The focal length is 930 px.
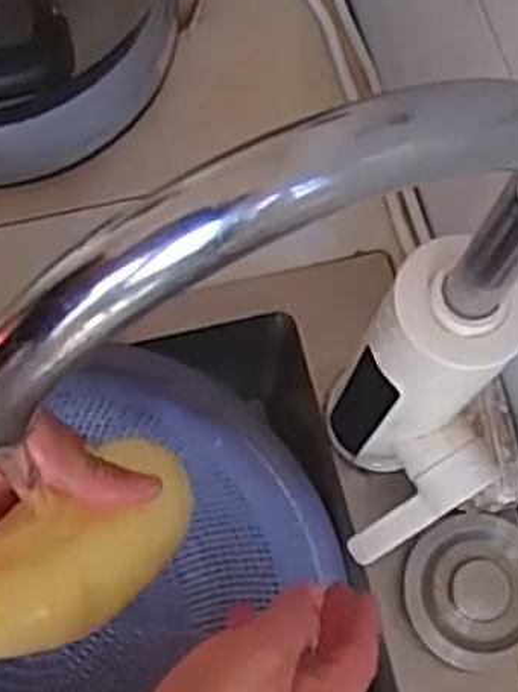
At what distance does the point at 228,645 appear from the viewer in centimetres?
39.1

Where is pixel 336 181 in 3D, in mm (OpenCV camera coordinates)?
(16, -35, 196)

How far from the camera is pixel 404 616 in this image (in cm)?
53.1

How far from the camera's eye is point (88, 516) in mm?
435

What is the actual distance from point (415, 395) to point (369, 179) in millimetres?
229

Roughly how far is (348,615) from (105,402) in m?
0.22

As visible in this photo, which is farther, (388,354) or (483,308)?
(388,354)

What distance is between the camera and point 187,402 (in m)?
0.59

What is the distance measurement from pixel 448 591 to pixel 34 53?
1.171 ft

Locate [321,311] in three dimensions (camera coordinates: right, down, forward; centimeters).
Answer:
(3.8, -2.1, 57.5)

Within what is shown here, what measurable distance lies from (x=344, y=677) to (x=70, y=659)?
0.926ft

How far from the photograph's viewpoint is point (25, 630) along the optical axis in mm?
438

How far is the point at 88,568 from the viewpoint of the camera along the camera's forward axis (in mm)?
435

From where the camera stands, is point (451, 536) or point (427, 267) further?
point (451, 536)

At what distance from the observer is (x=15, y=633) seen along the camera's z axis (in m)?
0.44

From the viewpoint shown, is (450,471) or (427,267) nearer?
(427,267)

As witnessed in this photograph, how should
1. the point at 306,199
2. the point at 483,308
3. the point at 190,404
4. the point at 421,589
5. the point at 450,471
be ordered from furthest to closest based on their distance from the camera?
the point at 190,404 → the point at 421,589 → the point at 450,471 → the point at 483,308 → the point at 306,199

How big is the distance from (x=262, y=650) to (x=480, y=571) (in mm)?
182

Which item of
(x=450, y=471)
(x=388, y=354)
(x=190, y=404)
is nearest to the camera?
(x=388, y=354)

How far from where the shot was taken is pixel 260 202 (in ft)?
0.64

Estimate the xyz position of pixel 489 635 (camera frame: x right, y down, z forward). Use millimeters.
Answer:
(127, 159, 515)

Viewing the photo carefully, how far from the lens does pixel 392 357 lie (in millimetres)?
401
